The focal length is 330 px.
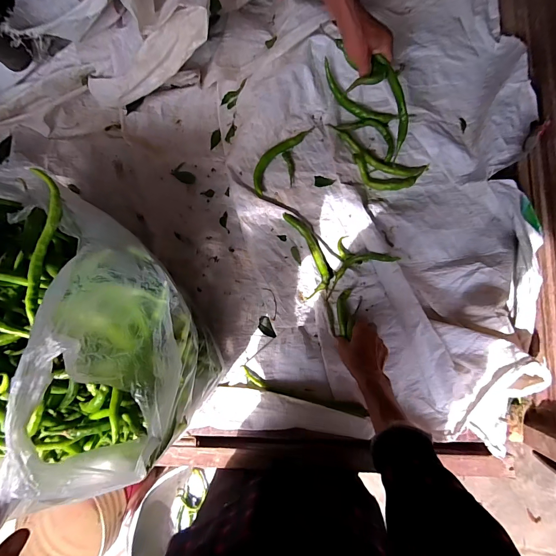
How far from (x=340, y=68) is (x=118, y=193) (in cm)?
54.1

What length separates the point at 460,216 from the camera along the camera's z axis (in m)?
0.682

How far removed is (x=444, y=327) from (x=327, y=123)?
47.2cm

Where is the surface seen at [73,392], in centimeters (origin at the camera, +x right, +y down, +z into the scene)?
(-27.1, 15.2, 44.2)

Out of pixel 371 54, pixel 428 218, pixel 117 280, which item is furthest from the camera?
pixel 428 218

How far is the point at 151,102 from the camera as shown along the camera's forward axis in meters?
0.699

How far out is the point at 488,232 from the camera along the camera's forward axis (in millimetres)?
658

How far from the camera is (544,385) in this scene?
55.2cm

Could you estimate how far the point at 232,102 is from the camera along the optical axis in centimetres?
71.9

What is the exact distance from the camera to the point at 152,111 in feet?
2.308

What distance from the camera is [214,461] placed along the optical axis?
2.210 feet

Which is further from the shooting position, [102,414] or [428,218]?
[428,218]

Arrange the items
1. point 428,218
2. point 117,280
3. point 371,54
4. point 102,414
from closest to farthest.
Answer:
1. point 117,280
2. point 102,414
3. point 371,54
4. point 428,218

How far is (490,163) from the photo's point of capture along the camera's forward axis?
618mm

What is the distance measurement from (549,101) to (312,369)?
661 mm

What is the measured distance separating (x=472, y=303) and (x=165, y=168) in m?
0.680

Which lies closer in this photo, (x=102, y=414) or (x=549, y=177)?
(x=102, y=414)

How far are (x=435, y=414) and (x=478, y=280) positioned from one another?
26.6cm

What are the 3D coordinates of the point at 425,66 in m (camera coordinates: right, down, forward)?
(0.317, -0.454, 0.716)

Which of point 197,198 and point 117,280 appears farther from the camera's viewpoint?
point 197,198

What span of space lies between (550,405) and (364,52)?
2.299 ft

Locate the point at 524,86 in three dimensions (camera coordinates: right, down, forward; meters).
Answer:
(0.460, -0.358, 0.622)

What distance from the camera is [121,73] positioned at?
611 mm
